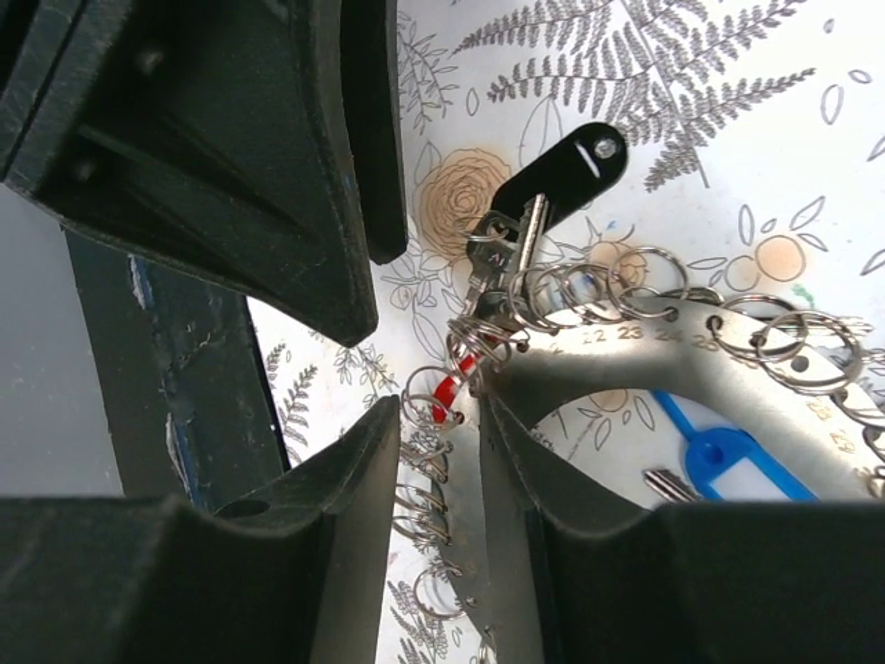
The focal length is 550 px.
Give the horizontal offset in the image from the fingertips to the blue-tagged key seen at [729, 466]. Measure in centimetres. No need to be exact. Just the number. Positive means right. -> +8
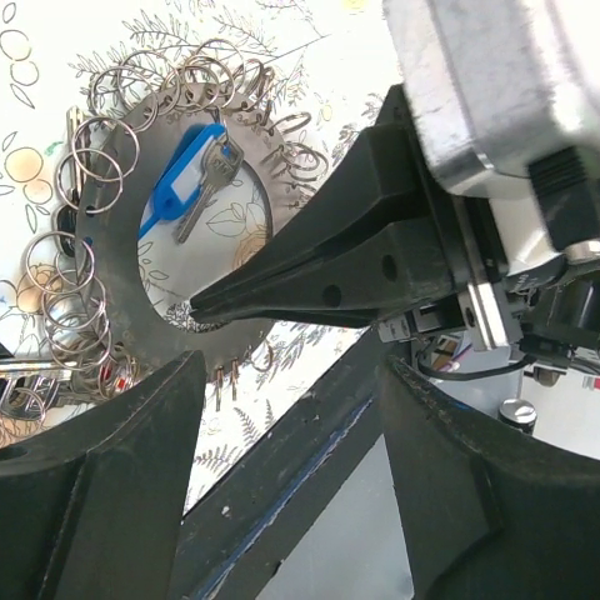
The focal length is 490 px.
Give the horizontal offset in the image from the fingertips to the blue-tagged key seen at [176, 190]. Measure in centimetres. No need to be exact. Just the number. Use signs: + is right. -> -5
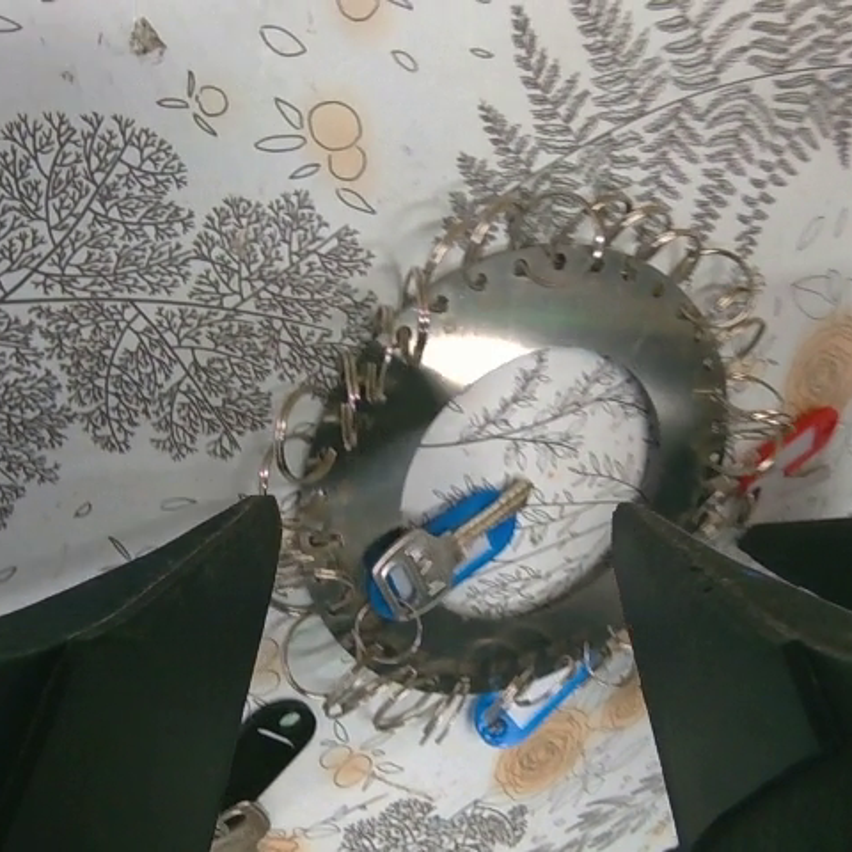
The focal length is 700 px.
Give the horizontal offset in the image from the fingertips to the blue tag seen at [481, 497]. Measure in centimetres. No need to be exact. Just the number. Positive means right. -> +1
